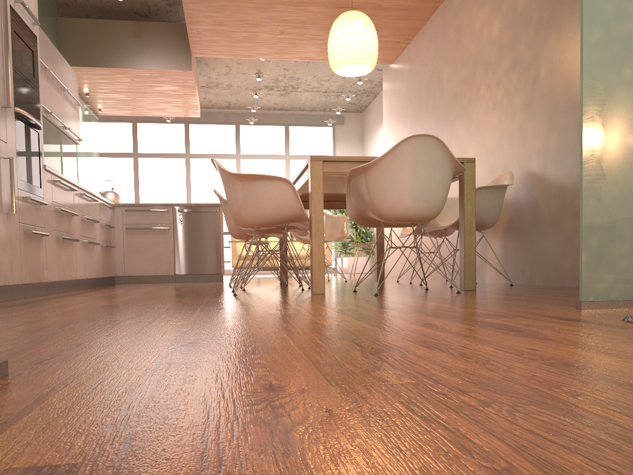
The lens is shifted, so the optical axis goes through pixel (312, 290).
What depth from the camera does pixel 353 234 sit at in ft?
34.9

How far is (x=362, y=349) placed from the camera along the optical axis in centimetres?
111

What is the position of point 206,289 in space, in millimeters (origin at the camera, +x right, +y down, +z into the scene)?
(-838, -11, 4322)

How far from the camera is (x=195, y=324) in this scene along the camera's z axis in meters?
1.65

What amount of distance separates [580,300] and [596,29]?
93 centimetres

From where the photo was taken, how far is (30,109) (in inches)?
138

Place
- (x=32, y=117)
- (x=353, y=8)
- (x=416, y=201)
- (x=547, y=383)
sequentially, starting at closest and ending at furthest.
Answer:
(x=547, y=383) → (x=416, y=201) → (x=32, y=117) → (x=353, y=8)

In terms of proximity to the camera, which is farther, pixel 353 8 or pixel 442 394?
pixel 353 8

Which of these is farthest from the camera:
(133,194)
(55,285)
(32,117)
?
(133,194)

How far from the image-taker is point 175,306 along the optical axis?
2442mm

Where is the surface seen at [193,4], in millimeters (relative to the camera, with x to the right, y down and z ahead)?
(-1189, -2852, 5446)

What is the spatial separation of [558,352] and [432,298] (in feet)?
5.40

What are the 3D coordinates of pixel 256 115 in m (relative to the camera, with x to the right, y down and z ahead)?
(-1.14, -3.59, 11.24)

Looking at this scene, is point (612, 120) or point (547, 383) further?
point (612, 120)

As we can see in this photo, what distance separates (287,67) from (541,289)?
6.90 meters

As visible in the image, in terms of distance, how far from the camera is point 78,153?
294 inches

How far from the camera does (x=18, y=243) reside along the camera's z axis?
3255 millimetres

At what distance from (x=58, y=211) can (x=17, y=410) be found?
3.77 metres

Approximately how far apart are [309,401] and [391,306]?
1.56 m

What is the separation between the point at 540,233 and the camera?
12.8ft

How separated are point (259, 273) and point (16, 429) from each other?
35.7ft

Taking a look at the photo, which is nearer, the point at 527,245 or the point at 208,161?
the point at 527,245

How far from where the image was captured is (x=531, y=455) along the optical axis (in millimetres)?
483
